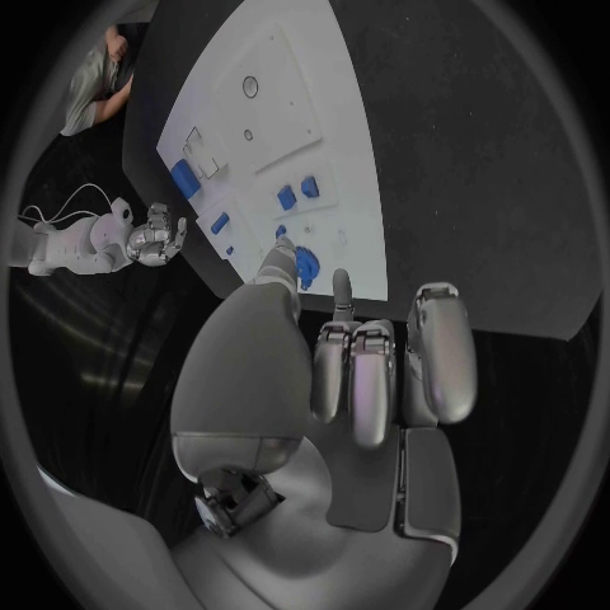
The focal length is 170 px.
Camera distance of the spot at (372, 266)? The depth is 0.252 metres.
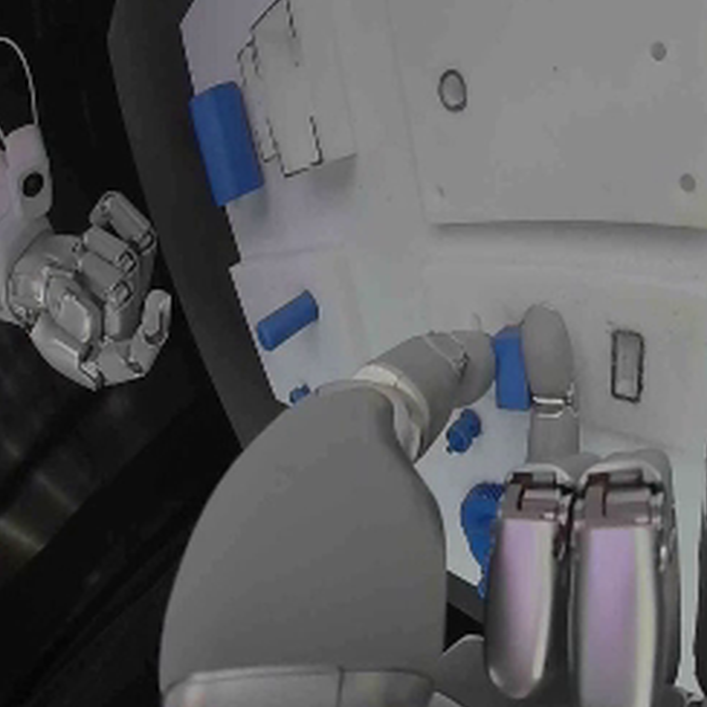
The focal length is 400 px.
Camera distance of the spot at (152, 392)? The depth is 1.106 metres.
